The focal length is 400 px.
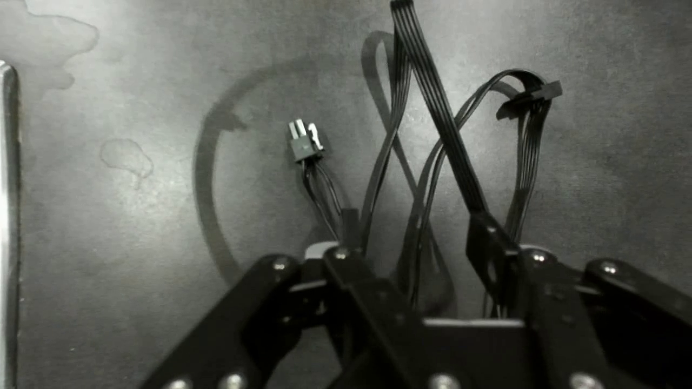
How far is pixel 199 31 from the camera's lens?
214 mm

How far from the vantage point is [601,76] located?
0.724ft

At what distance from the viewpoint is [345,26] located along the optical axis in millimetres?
217

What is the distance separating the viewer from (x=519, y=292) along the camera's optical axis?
4.66 inches

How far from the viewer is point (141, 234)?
0.21m

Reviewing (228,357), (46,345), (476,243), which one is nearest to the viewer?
(228,357)

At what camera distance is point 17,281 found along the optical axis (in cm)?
20.6

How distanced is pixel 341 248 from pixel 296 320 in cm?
2.6

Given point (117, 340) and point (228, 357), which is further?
point (117, 340)

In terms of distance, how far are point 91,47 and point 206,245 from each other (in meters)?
0.12

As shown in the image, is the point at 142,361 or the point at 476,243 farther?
the point at 142,361

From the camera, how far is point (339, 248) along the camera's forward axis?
127 mm

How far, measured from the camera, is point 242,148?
213 mm

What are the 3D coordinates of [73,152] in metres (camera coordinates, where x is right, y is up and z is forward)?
(-0.144, 0.022, 0.209)

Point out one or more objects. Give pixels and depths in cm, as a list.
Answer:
- plugs (306, 147): 20.8 cm

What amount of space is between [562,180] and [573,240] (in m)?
0.03

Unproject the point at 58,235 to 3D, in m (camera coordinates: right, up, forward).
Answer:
(-0.151, -0.022, 0.208)

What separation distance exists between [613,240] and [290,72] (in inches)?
7.88
